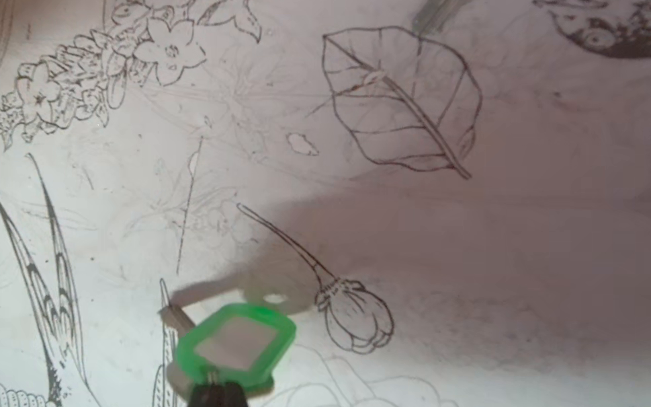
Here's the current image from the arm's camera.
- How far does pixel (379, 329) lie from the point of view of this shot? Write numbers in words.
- one hundred forty-two millimetres
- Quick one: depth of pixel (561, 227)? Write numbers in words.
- one hundred thirty-two millimetres
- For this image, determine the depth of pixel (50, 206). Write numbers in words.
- one hundred forty-four millimetres
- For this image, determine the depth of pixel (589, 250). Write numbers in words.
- one hundred thirty-three millimetres
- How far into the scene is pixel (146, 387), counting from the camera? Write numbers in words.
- one hundred fifty-five millimetres
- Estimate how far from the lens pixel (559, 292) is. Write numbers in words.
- one hundred thirty-five millimetres
